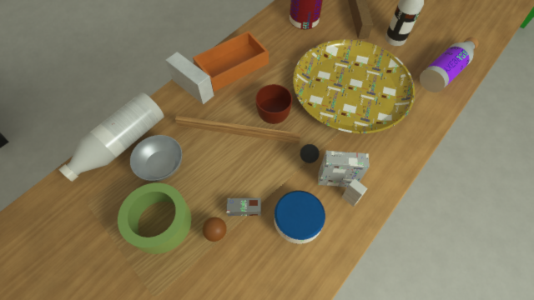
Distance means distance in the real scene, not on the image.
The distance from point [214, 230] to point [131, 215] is 0.140 m.
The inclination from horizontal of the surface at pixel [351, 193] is 90 degrees.
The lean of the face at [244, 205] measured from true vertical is 90 degrees.
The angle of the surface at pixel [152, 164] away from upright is 90 degrees.
